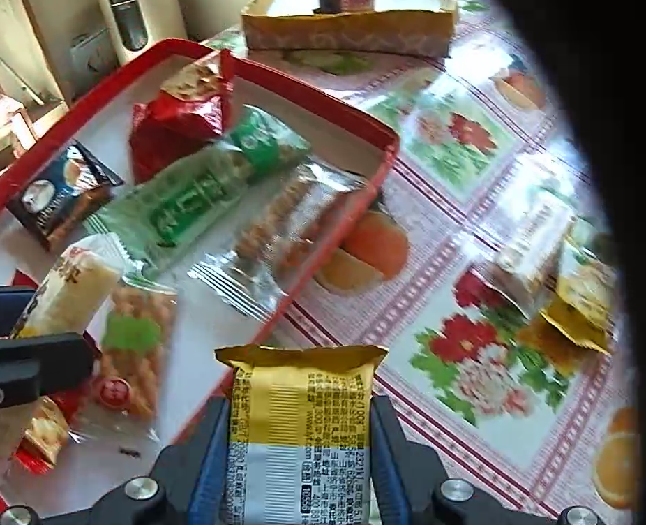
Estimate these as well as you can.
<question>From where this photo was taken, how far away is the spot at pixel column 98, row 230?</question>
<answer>The spot at pixel column 98, row 230 sits about 21.1cm away.</answer>
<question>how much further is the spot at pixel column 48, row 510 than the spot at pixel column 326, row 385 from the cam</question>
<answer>4.0cm more distance.</answer>
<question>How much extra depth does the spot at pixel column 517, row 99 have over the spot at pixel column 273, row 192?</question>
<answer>By about 10.0cm.</answer>
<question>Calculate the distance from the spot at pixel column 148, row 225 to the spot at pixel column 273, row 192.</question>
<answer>I'd say 7.1cm.</answer>
